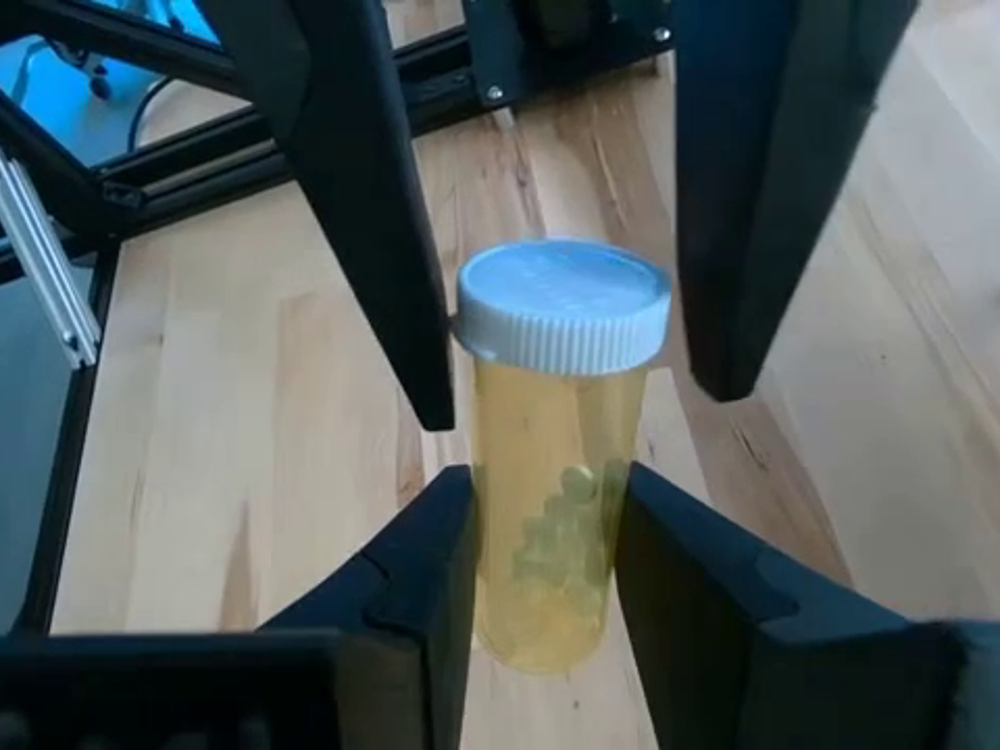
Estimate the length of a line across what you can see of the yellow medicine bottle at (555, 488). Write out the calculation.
Actual size ≈ 6.3 cm
Edge pixels: (547, 672), (566, 239)
Size in the image = √((566 - 547)² + (672 - 239)²) = 433 px
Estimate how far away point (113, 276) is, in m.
0.492
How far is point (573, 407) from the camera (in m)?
0.080
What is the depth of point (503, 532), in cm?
9.2
